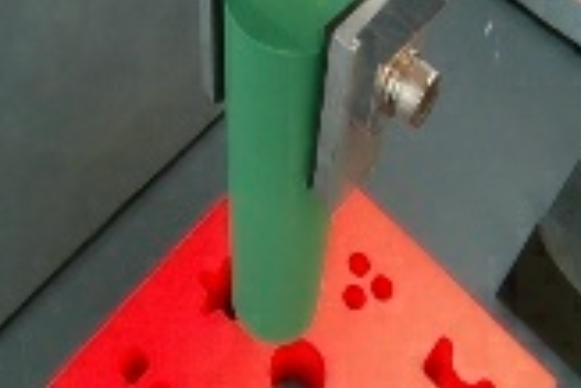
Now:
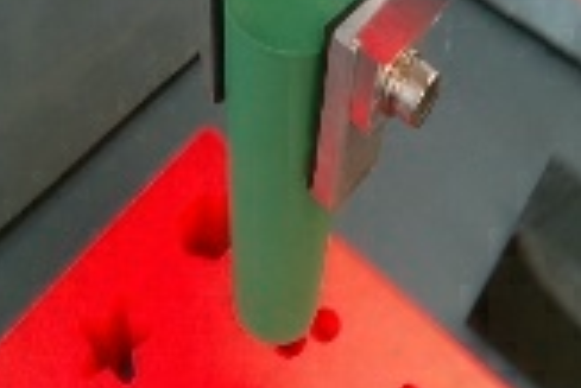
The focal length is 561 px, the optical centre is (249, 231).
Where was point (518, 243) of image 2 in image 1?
[539, 230]
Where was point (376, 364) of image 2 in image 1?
[420, 320]
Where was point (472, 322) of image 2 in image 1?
[500, 295]
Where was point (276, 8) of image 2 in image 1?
moved
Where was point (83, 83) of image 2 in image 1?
[191, 83]
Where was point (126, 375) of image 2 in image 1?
[227, 316]
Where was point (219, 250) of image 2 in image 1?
hidden
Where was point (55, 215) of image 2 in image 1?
[168, 188]
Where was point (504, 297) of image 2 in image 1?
[527, 275]
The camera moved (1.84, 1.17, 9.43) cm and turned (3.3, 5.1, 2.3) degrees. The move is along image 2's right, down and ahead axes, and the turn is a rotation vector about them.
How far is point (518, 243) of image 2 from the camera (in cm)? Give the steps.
Match in image 1: (539, 230)
Lens distortion: small
With the camera's turn undone = (539, 230) rotated by (-3.3, -5.1, -2.3) degrees = (479, 252)
Parallax in x = 479 - 518 = -39 px
Pixels from centre = 479 - 249 = 230 px
Depth = (focal length * move right - pixels from centre * move ahead) / parallax = (561 * 1.84 - 230 * 9.43) / (-39) = (1032.24 - 2168.9) / (-39) = -1136.66 / (-39) = 29.1 cm
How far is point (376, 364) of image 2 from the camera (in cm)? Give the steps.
Match in image 1: (420, 320)
Lens distortion: small, but non-square pixels can throw off triangulation
Depth ~ 27.8 cm
